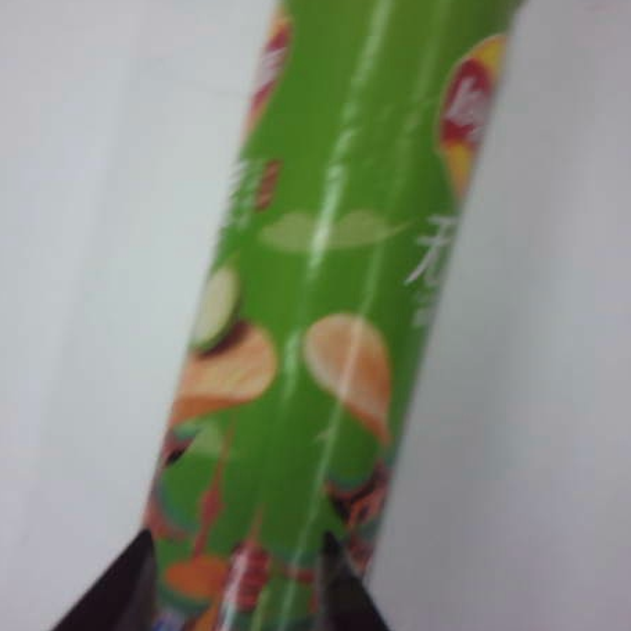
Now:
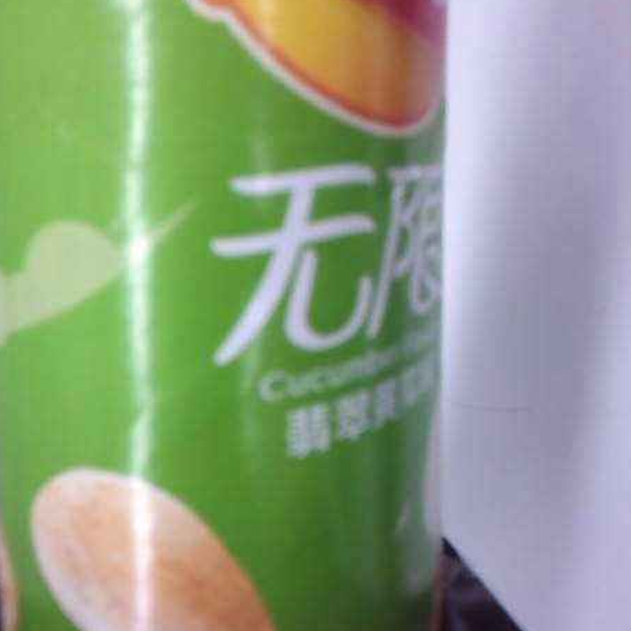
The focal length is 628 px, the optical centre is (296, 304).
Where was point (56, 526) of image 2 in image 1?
moved
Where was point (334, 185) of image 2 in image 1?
moved
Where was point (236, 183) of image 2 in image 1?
moved
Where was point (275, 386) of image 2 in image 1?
moved
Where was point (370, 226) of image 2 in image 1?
moved
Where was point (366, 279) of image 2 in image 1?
moved
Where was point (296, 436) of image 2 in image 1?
moved
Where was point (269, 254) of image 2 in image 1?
moved
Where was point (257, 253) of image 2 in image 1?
moved
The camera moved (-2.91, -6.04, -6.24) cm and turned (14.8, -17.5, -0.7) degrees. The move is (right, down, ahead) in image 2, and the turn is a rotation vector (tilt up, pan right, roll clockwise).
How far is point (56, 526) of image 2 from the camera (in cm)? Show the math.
Match in image 1: it moved, so can't triangulate
Depth by eye ≈ 7.2 cm
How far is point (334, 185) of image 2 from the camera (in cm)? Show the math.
Match in image 1: it moved, so can't triangulate
Depth by eye ≈ 7.1 cm
